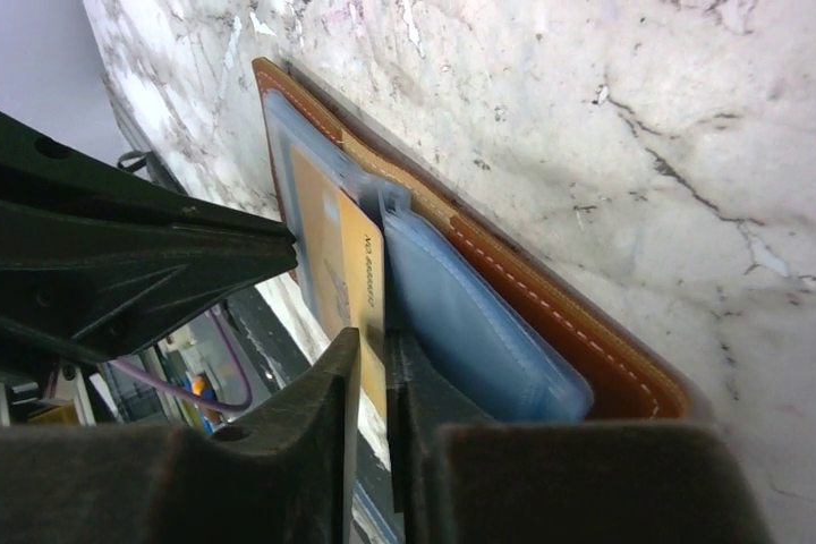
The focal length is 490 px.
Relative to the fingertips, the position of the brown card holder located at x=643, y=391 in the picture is lower.
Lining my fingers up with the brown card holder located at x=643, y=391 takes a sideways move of 5.0 centimeters to the right.
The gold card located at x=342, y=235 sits 3.2 centimeters from the gripper's fingertips.
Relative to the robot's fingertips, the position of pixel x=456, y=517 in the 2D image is lower.
